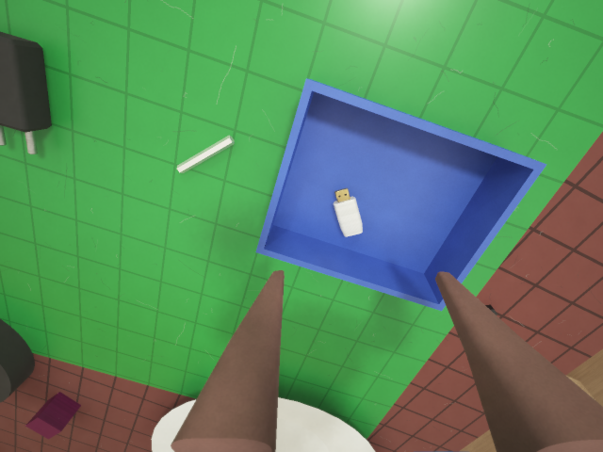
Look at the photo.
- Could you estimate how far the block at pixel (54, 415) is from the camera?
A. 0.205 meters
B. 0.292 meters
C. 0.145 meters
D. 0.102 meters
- B.
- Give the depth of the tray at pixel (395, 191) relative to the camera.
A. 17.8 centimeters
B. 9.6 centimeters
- A.
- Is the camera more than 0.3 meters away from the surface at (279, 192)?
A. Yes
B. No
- B.
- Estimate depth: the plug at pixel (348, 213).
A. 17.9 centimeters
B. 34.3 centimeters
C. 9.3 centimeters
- A.
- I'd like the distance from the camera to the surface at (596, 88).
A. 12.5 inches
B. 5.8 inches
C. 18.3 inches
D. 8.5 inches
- B.
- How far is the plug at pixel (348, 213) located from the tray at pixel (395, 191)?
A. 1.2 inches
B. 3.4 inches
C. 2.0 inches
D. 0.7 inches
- A.
